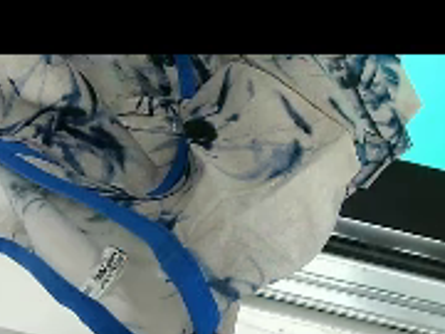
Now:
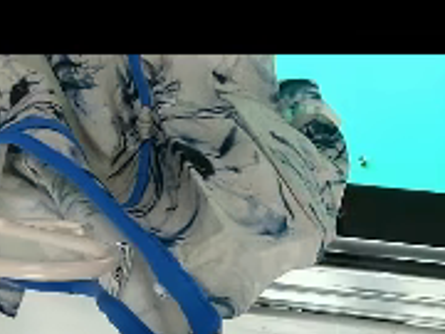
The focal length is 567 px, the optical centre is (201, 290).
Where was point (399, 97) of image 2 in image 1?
out of view
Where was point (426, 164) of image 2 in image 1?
out of view
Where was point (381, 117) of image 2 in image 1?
out of view
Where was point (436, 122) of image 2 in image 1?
out of view
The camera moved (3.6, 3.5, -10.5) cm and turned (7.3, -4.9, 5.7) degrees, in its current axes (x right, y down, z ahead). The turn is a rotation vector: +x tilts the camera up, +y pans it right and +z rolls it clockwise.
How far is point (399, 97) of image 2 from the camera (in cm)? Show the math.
Same point in image 1: out of view, so can't triangulate
Depth ≈ 39.0 cm
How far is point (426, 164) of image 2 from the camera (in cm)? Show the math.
Same point in image 1: out of view, so can't triangulate
Depth ≈ 40.2 cm
